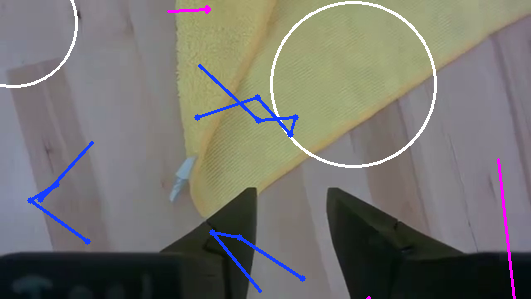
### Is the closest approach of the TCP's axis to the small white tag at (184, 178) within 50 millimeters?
nope

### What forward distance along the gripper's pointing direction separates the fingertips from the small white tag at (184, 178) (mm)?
70 millimeters from the fingertips.

